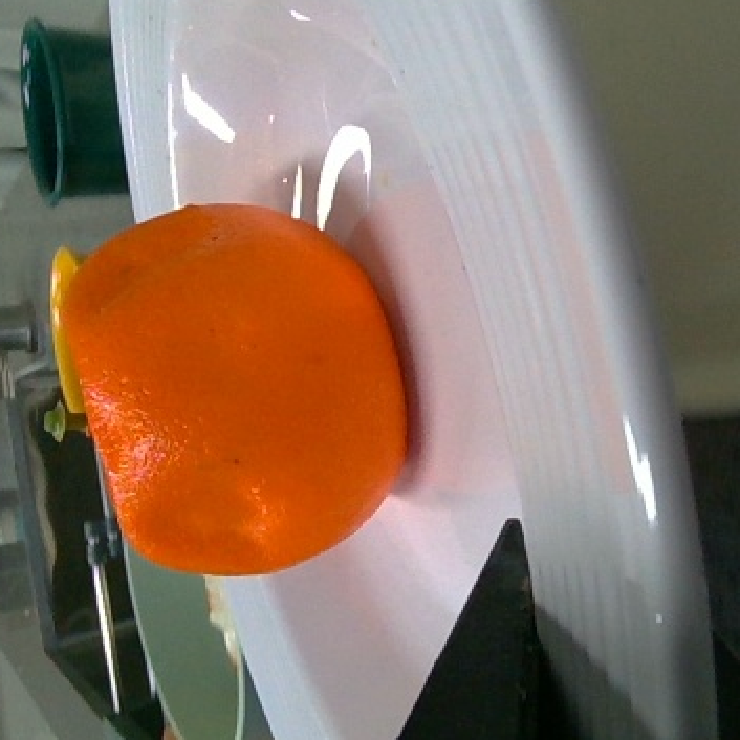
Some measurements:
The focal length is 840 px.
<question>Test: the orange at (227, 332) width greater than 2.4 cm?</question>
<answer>yep</answer>
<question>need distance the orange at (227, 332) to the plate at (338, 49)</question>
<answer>roughly 5.6 cm</answer>
